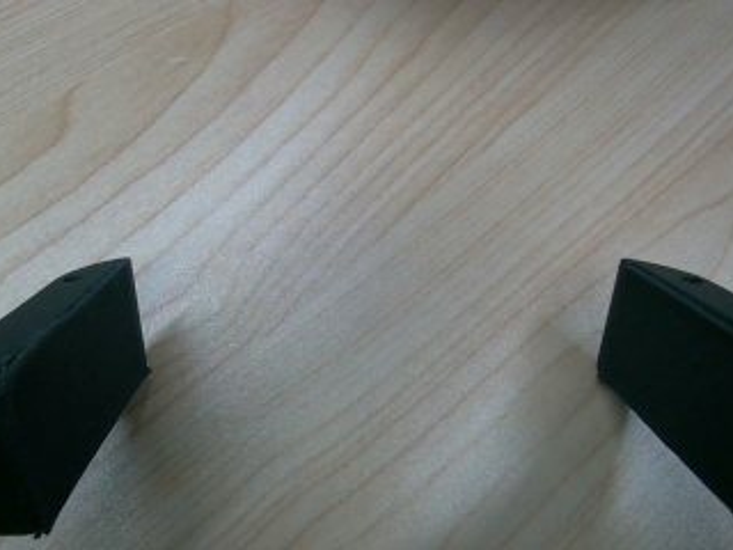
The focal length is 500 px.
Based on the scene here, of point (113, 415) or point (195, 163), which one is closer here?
point (113, 415)

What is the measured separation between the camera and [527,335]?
0.104m

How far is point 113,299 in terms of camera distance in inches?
2.99

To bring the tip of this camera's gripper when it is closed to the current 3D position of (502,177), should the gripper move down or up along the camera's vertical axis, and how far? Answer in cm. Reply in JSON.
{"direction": "up", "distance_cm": 2.9}

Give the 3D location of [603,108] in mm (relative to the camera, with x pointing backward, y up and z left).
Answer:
(-130, 42, -60)

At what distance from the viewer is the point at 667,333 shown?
0.078 meters

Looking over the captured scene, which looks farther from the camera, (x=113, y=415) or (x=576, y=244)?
(x=576, y=244)

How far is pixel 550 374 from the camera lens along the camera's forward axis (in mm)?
101

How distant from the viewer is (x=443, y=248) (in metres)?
0.110

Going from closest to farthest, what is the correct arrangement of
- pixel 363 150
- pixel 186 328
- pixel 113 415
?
1. pixel 113 415
2. pixel 186 328
3. pixel 363 150

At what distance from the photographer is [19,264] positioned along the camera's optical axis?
101 millimetres

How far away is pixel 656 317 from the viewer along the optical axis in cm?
7.9

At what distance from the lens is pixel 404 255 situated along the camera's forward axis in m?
0.109

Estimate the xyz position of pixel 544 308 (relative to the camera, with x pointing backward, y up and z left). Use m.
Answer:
(-0.106, -0.007, -0.037)

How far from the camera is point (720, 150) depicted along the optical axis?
0.416 feet

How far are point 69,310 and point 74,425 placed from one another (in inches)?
0.63

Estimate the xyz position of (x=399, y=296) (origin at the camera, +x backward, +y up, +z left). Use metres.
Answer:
(-0.105, -0.005, -0.007)

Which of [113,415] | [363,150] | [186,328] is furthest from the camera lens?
[363,150]

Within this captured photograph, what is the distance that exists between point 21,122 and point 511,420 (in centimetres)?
13.2

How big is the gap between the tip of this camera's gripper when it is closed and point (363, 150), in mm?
37

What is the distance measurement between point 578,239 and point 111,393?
99mm

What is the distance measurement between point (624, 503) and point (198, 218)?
101 mm

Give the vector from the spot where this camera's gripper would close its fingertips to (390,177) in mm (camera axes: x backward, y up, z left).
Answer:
(-3, 29, -4)

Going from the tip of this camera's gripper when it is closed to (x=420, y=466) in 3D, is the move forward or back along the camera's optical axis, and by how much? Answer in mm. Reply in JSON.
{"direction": "back", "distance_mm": 21}

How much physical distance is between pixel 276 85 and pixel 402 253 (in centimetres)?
5.6

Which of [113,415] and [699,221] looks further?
[699,221]

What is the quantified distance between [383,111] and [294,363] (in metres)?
0.067
